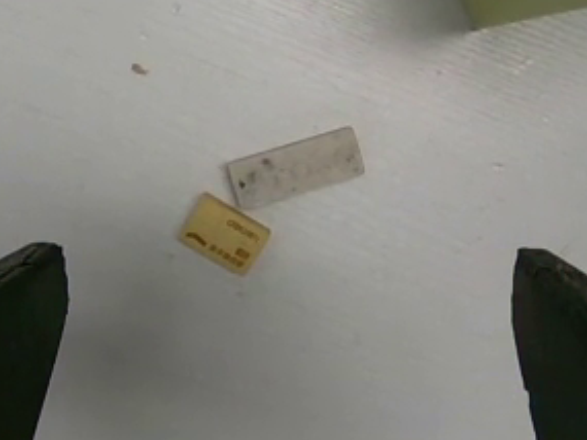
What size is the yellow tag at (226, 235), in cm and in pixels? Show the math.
Physical size ~ 3.2 cm
Opposite edges: (191, 215), (259, 255)
Size in the image = sqrt((259 - 191)**2 + (255 - 215)**2) = 79 px
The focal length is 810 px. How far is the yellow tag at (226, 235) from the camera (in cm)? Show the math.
Distance = focal length * physical size / size in the image = 810 * 3.2 / 79 = 32.8 cm
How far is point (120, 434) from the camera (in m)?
0.351
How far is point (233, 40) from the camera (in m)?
0.335
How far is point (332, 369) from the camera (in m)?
0.354
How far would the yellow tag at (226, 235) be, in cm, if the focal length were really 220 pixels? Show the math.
Distance = focal length * physical size / size in the image = 220 * 3.2 / 79 = 8.9 cm
